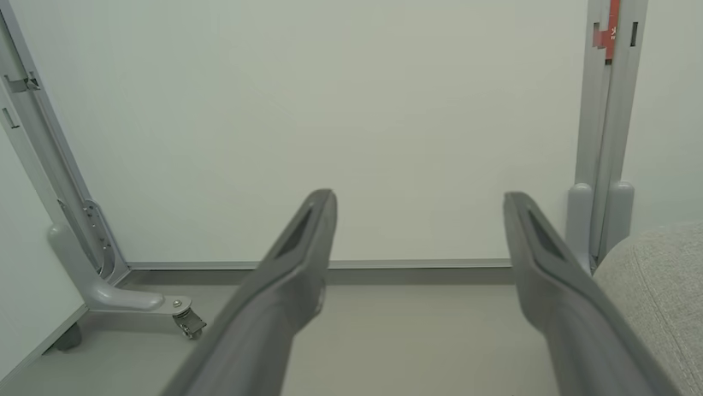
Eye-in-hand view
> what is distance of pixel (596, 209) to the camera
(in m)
0.686 m
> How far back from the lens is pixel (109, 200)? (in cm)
91.6 cm
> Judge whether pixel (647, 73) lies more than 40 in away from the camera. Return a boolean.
false
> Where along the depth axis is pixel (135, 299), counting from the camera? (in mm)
857 mm
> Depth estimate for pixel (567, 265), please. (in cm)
8.1 cm
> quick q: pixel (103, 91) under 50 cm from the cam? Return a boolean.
false
